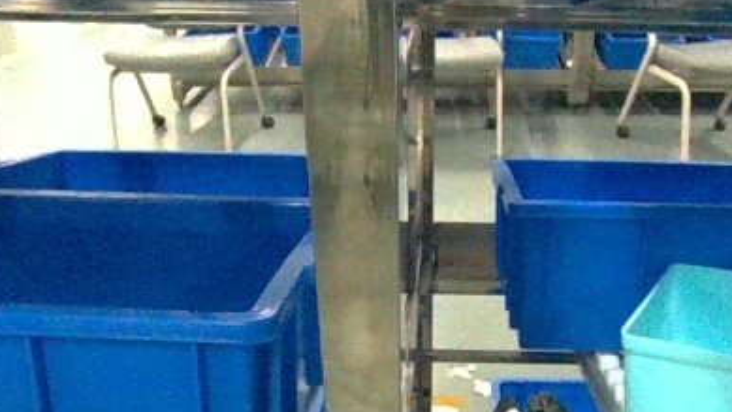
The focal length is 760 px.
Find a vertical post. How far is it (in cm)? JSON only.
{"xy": [347, 256], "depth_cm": 33.1}
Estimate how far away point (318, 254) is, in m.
0.33
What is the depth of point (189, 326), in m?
0.44
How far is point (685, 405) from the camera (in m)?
0.62
